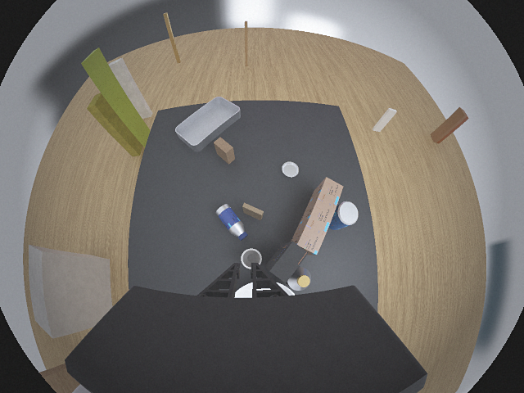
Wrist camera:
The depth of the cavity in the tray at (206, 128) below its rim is 4.0 centimeters.
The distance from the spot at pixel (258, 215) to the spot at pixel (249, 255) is 13.4 centimeters.
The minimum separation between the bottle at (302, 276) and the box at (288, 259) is 0.8 centimeters.
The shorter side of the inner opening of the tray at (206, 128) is 14.5 centimeters.
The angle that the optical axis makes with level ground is 71 degrees.
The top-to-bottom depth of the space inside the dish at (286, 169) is 0.7 centimeters.
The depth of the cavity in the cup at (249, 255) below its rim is 8.2 centimeters.
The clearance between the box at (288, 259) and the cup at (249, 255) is 2.0 centimeters.
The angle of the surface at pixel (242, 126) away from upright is 90 degrees.
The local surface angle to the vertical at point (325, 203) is 90 degrees.
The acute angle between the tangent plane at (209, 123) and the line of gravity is 90 degrees.
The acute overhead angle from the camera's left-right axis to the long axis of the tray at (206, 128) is 50 degrees.
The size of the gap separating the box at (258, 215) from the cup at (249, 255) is 9.7 centimeters.
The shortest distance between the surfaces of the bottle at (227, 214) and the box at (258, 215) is 2.6 centimeters.
